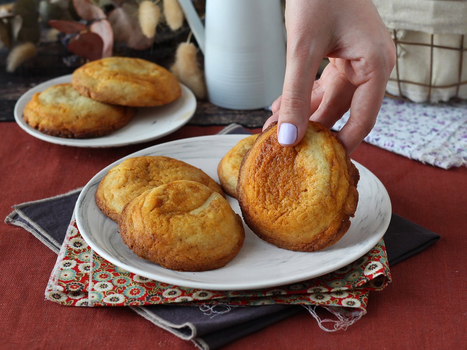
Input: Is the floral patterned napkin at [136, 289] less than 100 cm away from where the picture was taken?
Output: Yes.
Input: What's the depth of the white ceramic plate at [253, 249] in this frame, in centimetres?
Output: 58.4 cm.
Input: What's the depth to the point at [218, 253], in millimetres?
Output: 553 mm.
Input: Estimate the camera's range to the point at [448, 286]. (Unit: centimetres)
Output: 58.0 cm.
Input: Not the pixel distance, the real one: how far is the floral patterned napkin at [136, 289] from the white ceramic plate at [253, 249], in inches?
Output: 3.6 in.
